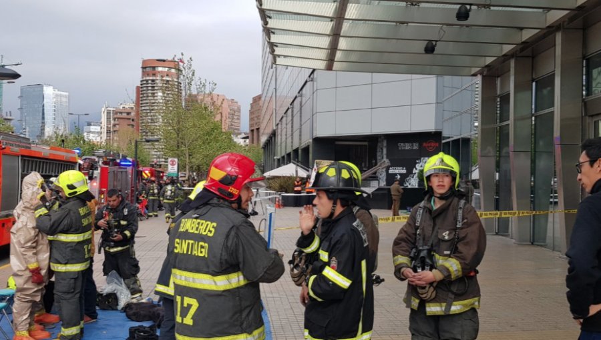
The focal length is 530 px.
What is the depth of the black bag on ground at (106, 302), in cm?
754.7
